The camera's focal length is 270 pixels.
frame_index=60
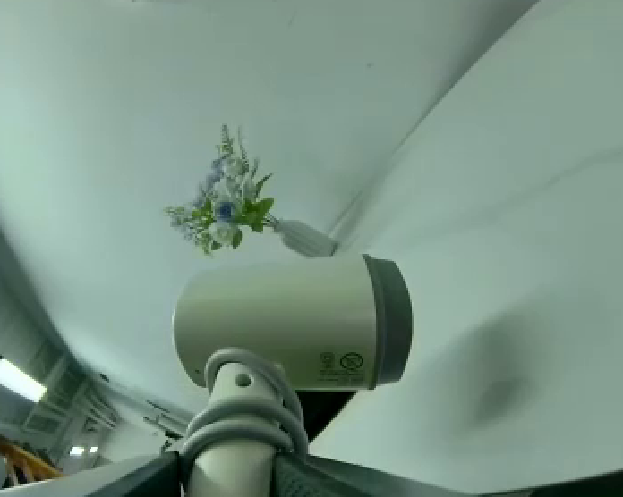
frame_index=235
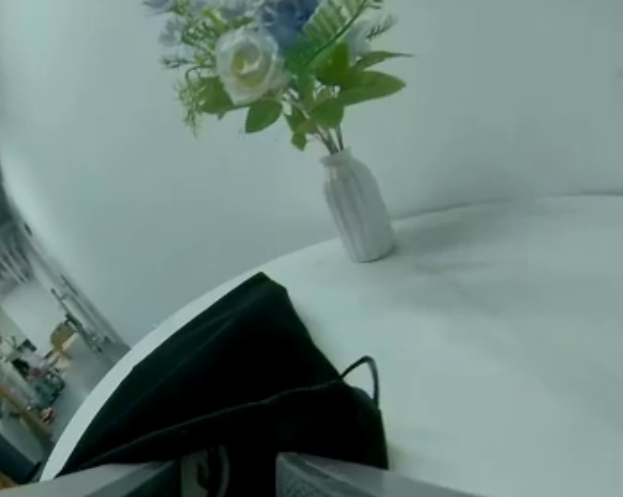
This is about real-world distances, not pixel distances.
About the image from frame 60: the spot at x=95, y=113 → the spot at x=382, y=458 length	87.8 centimetres.
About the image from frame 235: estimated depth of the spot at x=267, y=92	15.5 centimetres.
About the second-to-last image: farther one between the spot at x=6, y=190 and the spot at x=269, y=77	The spot at x=6, y=190.
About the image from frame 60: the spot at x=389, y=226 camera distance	43.1 centimetres.
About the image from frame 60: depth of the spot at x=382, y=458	18.6 centimetres.
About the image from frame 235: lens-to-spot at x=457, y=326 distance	20.7 centimetres.
